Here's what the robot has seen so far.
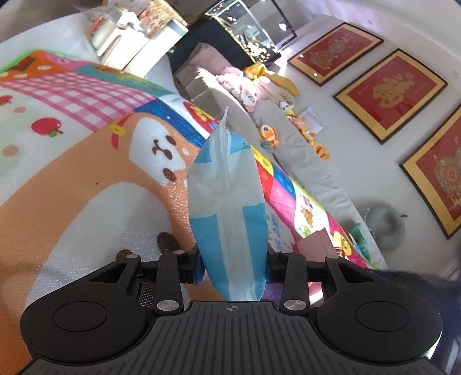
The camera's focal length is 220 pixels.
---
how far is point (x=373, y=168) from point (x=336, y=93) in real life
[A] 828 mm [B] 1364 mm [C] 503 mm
[A]
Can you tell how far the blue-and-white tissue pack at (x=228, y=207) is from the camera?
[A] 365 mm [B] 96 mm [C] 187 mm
[B]
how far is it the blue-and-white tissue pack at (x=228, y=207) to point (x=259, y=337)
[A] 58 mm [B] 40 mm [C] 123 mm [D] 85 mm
[A]
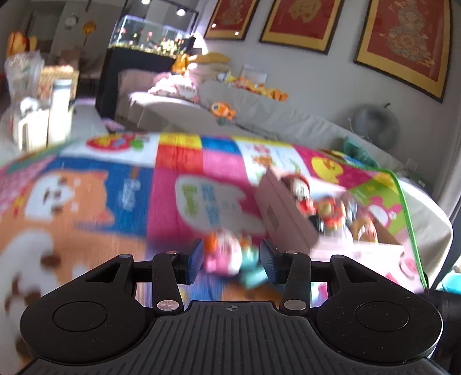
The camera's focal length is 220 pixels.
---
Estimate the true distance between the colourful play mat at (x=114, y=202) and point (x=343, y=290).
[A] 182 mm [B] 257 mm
[B]
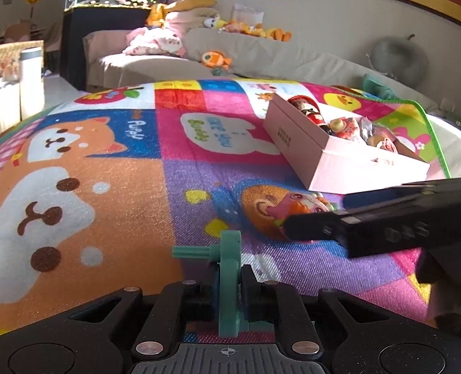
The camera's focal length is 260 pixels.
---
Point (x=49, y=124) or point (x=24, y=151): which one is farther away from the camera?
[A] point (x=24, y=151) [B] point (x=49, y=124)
[B]
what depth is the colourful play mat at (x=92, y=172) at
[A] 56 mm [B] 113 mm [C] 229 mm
[C]
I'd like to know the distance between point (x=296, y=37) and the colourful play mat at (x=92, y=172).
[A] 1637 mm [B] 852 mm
[A]
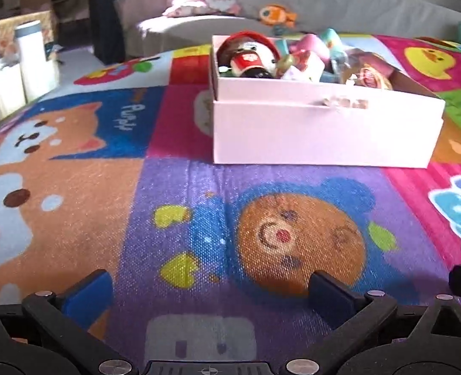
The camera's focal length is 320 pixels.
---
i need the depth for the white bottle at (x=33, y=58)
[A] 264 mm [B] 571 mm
[B]
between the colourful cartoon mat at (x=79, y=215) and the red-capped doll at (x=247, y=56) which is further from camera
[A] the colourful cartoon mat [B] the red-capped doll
[B]
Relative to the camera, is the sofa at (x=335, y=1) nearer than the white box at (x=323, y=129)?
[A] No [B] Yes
[A]
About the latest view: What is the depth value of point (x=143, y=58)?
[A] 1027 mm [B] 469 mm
[B]
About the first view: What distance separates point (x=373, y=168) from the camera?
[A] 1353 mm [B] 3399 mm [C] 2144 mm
[A]
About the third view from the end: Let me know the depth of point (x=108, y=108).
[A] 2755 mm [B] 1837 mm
[B]
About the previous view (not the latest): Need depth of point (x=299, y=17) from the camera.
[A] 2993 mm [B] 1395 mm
[B]
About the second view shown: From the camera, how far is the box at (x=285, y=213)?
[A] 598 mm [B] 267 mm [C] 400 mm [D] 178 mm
[B]
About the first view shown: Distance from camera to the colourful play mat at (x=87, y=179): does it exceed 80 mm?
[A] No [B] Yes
[B]
